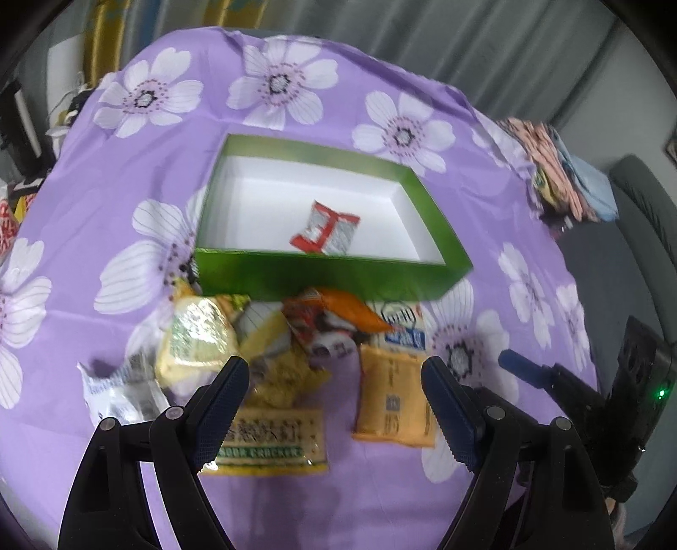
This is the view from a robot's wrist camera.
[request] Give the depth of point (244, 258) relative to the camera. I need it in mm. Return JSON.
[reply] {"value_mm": 173}
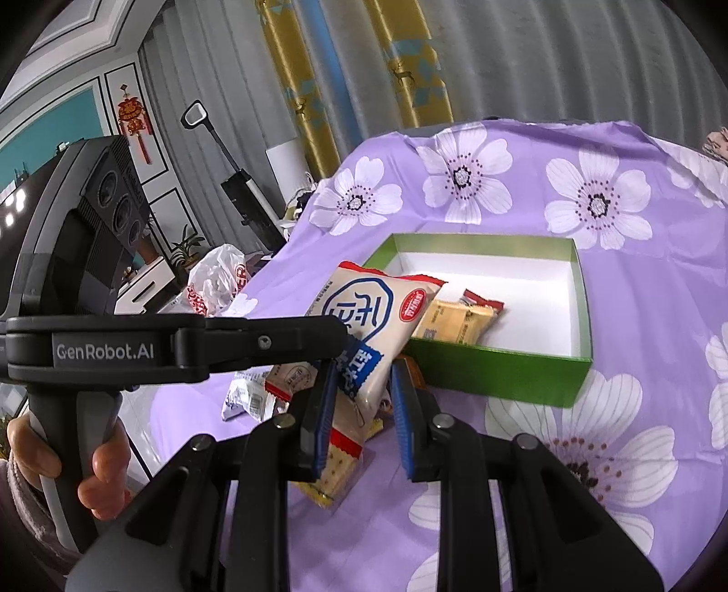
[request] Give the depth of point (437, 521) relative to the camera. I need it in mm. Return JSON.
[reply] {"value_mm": 158}
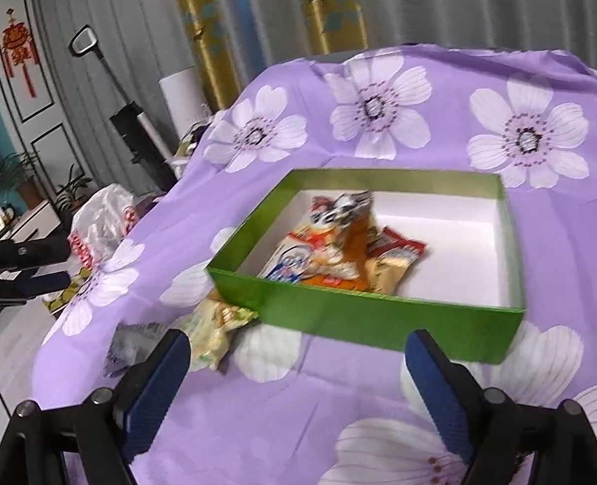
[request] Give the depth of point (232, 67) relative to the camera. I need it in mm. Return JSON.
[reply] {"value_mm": 1052}
